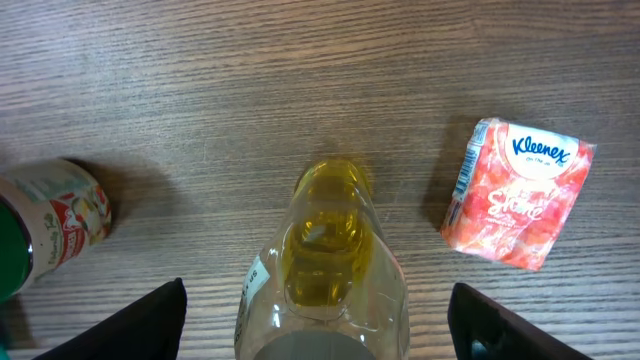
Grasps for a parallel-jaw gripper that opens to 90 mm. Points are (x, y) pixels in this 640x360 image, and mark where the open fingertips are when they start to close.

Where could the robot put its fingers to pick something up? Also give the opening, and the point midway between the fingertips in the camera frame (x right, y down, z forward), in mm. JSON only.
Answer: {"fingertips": [[476, 258], [562, 123]], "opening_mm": 90, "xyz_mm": [116, 9, 187]}

